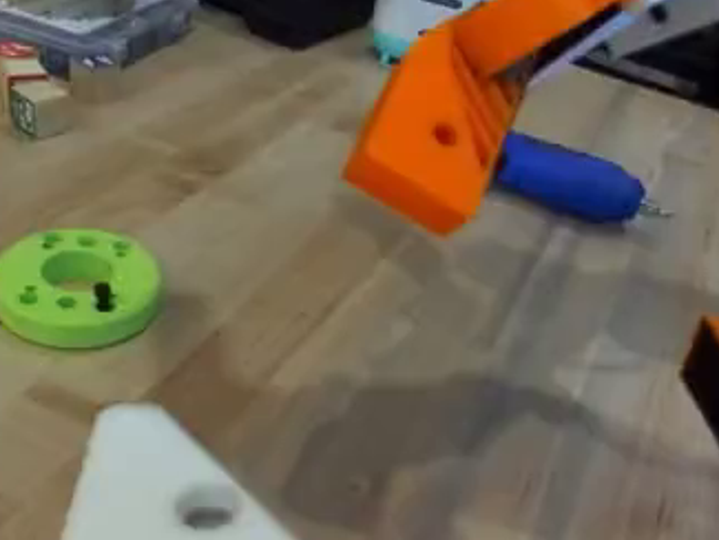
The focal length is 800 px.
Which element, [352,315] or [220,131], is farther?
[220,131]

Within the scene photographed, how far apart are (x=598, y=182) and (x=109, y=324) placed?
37.3cm

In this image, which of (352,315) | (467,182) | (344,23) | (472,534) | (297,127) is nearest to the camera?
(467,182)

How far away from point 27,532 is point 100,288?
135 millimetres

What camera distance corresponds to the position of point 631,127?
32.28 inches

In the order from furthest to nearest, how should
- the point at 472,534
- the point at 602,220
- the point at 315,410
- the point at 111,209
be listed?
the point at 602,220 → the point at 111,209 → the point at 315,410 → the point at 472,534

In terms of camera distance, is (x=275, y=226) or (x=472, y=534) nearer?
(x=472, y=534)

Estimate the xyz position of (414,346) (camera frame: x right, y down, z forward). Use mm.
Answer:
(31, 44, 461)

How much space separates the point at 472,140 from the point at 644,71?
168.5 centimetres

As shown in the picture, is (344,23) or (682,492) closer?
(682,492)

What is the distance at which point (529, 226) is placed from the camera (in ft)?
1.98

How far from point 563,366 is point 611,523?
0.11 meters

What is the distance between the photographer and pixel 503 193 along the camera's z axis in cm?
64.4

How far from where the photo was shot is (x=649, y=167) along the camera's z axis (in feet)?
2.44

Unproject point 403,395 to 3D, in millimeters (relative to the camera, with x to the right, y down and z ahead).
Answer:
(23, 66, 423)

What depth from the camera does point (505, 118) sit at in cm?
24.7

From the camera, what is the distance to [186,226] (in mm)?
518

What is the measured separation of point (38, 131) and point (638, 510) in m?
0.46

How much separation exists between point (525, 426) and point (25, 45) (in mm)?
510

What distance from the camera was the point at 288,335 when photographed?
446 mm

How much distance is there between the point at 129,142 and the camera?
59.5 centimetres

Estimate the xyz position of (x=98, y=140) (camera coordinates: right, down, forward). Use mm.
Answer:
(-192, -95, 589)

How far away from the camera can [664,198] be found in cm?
69.4
